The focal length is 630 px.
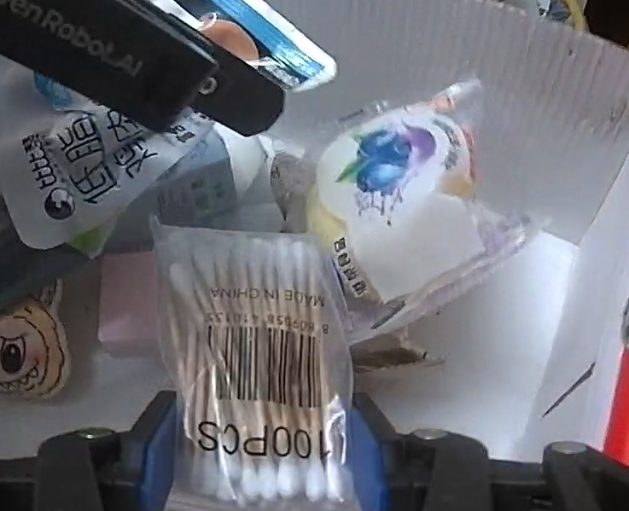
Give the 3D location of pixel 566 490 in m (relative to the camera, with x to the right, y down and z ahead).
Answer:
(0.034, 0.031, 0.076)

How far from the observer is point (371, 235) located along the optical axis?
0.182m

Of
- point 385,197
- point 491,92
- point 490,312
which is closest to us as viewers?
point 385,197

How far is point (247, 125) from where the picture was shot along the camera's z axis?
0.159 metres

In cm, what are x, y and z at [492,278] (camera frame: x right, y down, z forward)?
(7.8, 1.0, 27.2)

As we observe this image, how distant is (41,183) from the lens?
16.5 cm

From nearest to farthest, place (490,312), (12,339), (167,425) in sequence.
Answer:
(167,425), (12,339), (490,312)

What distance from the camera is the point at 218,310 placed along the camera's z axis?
5.45 inches

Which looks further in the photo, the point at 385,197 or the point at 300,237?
the point at 385,197

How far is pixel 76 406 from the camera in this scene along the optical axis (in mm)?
234

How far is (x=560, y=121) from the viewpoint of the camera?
0.233 meters

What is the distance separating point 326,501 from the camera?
0.124 meters

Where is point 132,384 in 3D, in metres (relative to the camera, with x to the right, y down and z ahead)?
(-0.071, 0.051, 0.240)

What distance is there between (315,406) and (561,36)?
0.520ft

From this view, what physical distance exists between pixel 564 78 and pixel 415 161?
79 mm

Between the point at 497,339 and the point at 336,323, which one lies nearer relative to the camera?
the point at 336,323

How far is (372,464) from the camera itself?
10.2cm

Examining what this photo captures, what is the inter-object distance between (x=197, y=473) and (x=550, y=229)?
214mm

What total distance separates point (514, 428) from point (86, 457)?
0.188m

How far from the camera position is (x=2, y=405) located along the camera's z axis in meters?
0.232

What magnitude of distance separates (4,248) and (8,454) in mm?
81

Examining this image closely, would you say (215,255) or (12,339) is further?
(12,339)
